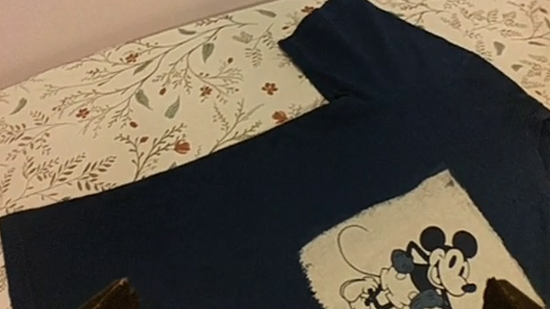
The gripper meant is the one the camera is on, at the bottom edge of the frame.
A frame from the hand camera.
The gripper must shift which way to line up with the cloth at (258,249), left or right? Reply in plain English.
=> The answer is left.
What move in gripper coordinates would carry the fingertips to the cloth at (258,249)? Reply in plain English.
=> Move the gripper 4.5 cm left, 17.4 cm down and 18.6 cm forward.
